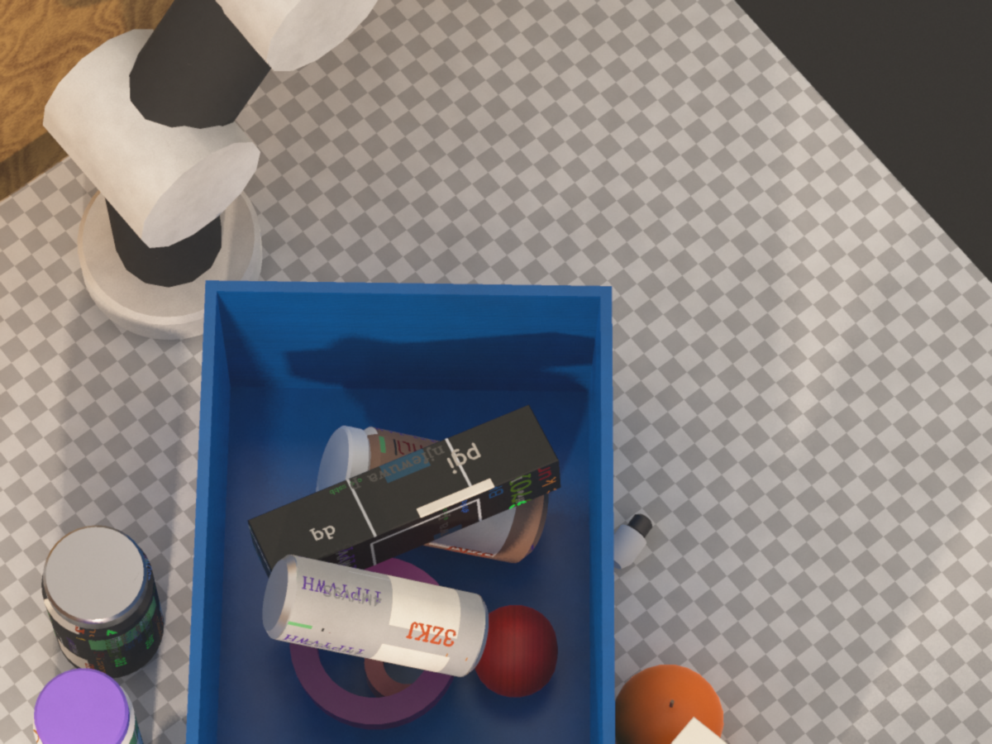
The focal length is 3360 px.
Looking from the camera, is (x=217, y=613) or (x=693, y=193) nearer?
(x=217, y=613)

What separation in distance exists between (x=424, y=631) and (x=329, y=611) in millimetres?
63

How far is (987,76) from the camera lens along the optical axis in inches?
136.05

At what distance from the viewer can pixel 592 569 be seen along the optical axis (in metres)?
2.21

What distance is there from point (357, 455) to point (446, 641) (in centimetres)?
15.1

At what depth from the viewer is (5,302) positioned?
232.0 centimetres

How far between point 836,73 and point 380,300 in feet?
4.57

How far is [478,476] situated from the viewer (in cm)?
212.6

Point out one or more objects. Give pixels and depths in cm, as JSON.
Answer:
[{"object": "plug", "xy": [631, 540], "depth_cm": 224.3}, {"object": "box", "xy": [414, 497], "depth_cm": 212.1}]

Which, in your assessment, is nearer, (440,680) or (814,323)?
(440,680)

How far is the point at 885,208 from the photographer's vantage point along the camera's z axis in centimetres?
236.0

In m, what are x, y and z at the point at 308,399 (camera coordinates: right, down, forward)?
(-0.128, 0.019, 2.295)

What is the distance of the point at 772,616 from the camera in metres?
2.25

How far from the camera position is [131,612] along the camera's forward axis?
212.6 cm

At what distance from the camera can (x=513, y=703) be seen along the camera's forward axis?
7.277ft

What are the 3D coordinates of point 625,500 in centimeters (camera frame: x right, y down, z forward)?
(8.8, 8.7, 227.5)
